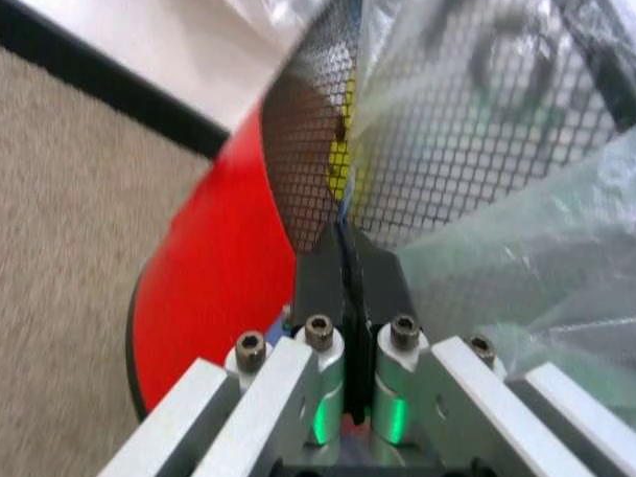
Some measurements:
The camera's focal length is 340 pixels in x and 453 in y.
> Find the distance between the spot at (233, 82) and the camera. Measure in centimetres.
48.1 centimetres.
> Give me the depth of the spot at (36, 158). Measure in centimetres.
The spot at (36, 158) sits about 35.0 centimetres away.
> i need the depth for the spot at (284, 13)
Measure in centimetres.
That's 39.7 centimetres.
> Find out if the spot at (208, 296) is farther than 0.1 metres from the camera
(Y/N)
Y
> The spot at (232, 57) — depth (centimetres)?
About 45.9 centimetres from the camera.
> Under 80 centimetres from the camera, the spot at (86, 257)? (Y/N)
Y
